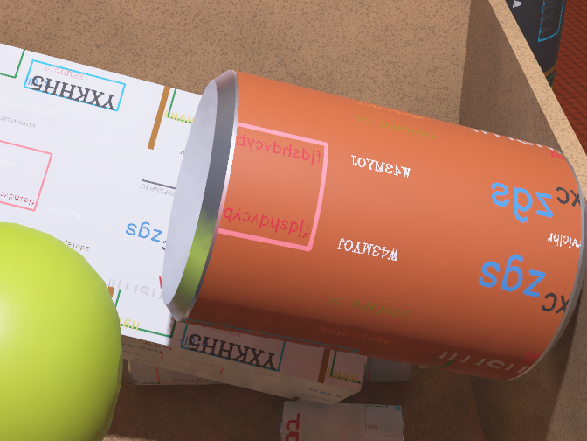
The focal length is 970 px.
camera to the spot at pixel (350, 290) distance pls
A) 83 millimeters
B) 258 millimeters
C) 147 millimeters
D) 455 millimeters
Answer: B)
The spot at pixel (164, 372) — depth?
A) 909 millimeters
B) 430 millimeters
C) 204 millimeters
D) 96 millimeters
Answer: B)
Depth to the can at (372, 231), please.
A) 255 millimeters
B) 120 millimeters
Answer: A)
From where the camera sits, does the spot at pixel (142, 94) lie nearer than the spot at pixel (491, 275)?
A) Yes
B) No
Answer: B)
